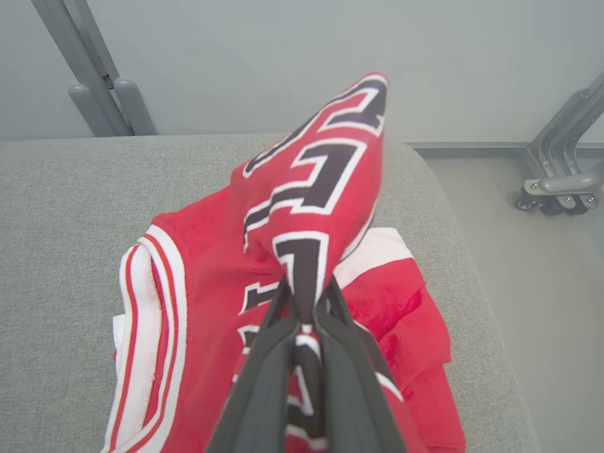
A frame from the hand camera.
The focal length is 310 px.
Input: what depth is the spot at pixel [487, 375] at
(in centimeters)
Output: 22.3 centimeters
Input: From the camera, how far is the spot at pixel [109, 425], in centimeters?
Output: 18.7 centimeters
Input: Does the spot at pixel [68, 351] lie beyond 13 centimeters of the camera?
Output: Yes
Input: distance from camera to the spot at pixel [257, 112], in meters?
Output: 0.629 meters
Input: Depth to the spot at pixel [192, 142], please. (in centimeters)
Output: 32.7 centimeters
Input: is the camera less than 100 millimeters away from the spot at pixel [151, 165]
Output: No
